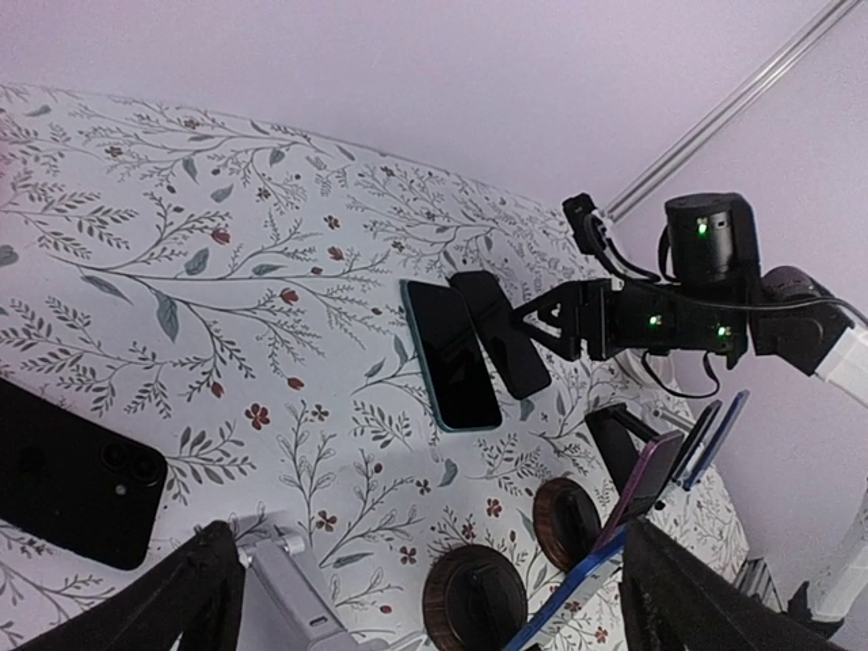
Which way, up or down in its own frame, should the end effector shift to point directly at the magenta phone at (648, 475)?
Down.
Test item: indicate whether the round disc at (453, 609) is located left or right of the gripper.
Right.
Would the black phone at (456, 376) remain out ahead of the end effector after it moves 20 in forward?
No.
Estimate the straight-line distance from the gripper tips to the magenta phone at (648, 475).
11.2 in.
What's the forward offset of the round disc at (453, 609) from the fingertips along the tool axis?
3.7 in.
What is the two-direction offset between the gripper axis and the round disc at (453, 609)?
Right by 0.6 in and down by 7.9 in.
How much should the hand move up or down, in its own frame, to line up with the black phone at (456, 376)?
Down by 5.1 in.
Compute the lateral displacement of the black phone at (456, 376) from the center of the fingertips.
Right by 0.8 in.
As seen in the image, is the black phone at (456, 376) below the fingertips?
No.
